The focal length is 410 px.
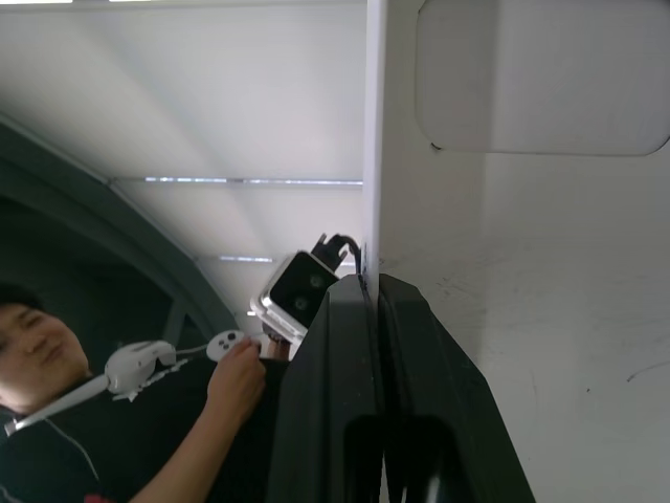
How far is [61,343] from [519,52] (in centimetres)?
97.0

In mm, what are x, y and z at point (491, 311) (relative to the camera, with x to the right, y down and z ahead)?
(52, 20, 133)

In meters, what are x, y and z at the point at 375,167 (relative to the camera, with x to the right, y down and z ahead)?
(0.008, -0.015, 0.073)

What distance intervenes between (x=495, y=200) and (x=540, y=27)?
56 millimetres

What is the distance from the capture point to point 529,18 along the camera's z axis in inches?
5.04

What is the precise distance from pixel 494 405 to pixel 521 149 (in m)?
0.096

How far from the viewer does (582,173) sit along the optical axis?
0.135 meters

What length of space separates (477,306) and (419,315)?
6.6cm

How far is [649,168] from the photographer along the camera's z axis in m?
0.136

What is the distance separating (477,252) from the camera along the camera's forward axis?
0.429 feet

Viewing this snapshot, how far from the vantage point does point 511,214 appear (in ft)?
0.430

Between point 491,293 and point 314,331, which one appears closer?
point 314,331

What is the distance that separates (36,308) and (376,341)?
1046 millimetres

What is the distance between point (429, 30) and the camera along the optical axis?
129 mm

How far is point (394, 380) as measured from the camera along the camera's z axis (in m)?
0.066

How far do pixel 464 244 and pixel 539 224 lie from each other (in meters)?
0.026

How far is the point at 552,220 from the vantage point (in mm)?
133

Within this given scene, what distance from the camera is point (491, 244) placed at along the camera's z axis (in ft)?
0.429

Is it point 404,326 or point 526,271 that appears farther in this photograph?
point 526,271

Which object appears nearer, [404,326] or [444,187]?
[404,326]

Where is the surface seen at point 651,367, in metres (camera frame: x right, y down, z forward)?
(0.100, 0.036, 0.127)
